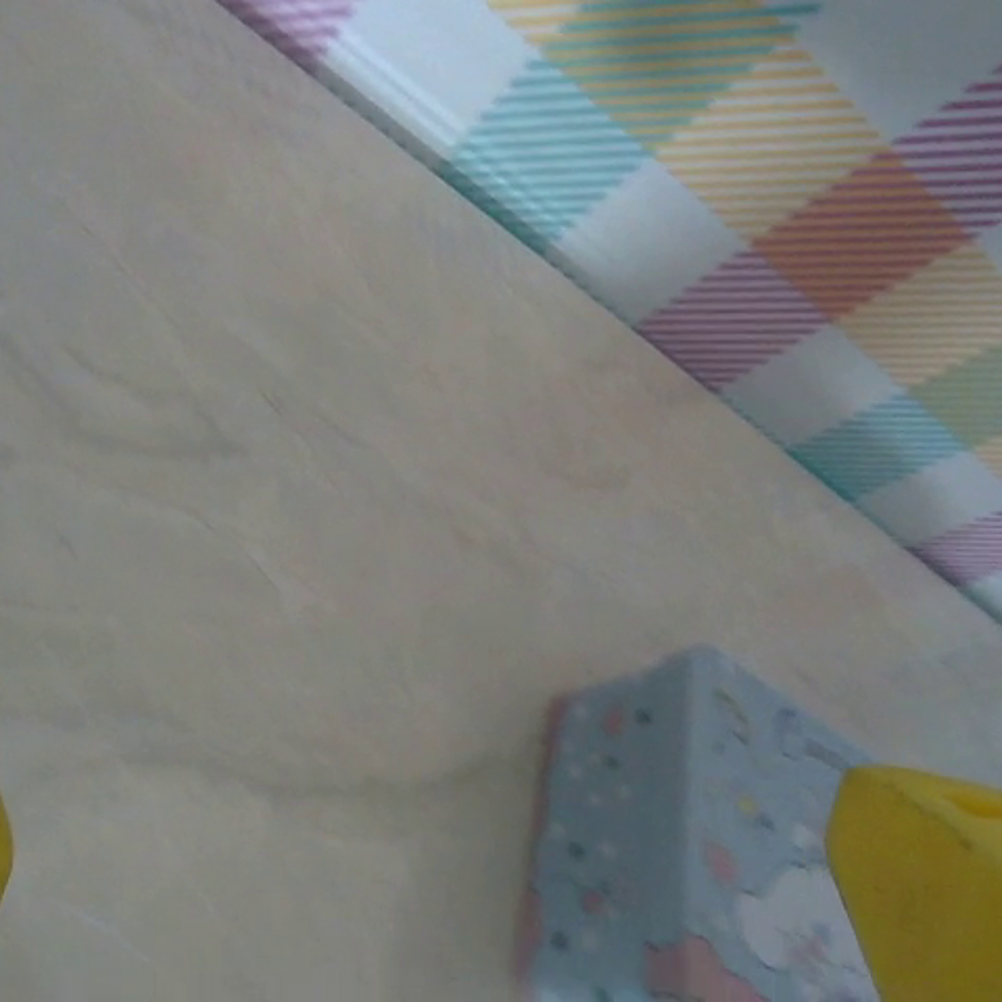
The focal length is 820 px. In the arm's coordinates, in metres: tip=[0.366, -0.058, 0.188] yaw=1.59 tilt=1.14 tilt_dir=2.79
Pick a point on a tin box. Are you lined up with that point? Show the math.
Tin box: at (692, 836)
Spot straight below the gripper: (5, 925)
Error right in the picture ≈ 0.179 m
Error up in the picture ≈ 0.028 m
Picture right, in the arm's axes = (cos(yaw), sin(yaw)) = (cos(1.59), sin(1.59)) = (-0.019, 1.000)
Picture up, in the arm's axes = (-sin(yaw), cos(yaw)) = (-1.000, -0.019)
Move = error right × picture right + error up × picture up = 0.179 × (-0.019, 1.000) + 0.028 × (-1.000, -0.019) = (-0.031, 0.178) m
Target = tip + move = (0.366, -0.058) + (-0.031, 0.178) = (0.335, 0.120) m
Distance to move = √((-0.031)² + 0.178²) = 0.181 m
Lined up (within 0.02 m)? 0.181 ≥ 0.02, so no
